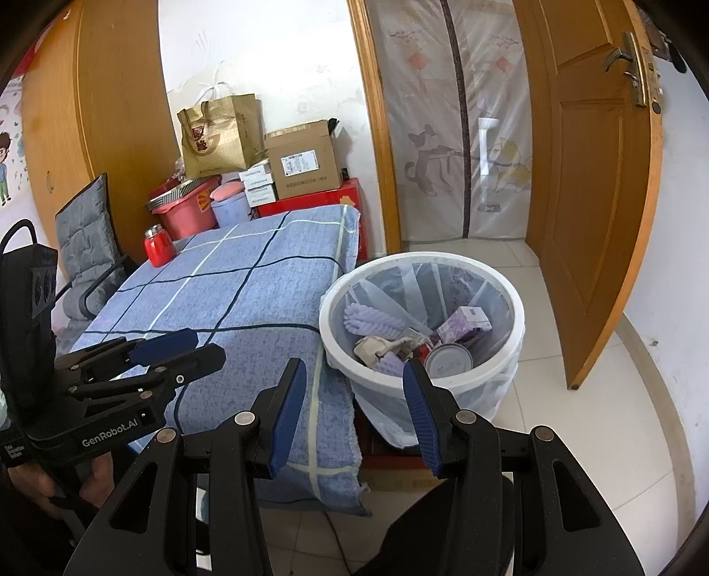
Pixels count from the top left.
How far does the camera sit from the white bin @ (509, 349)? 22.9 cm.
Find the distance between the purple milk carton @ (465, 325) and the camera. 32.0 cm.
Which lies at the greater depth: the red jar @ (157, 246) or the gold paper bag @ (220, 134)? The gold paper bag.
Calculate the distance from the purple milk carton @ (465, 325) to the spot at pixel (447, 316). 11.2 cm.
